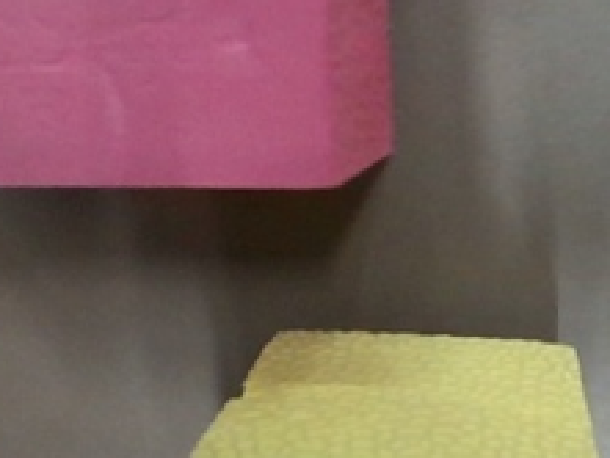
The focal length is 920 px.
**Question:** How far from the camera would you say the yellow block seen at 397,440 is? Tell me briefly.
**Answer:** Roughly 132 mm.

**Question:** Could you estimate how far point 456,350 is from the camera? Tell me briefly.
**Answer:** 171 mm, roughly.

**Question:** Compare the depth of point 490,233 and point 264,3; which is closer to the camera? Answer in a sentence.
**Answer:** The closer one is point 264,3.

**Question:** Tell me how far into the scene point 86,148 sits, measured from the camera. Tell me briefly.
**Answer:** Roughly 136 mm.

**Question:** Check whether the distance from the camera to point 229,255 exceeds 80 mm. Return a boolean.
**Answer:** true

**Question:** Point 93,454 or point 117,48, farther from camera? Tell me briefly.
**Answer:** point 93,454

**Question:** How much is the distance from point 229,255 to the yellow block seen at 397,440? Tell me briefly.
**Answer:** Somewhere around 76 mm.

